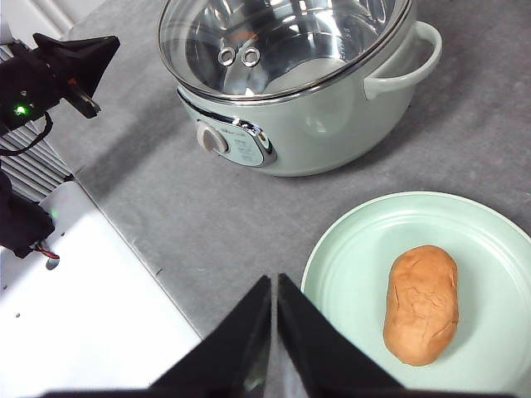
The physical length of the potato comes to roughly 0.088 metres.
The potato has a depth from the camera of 0.272 metres.
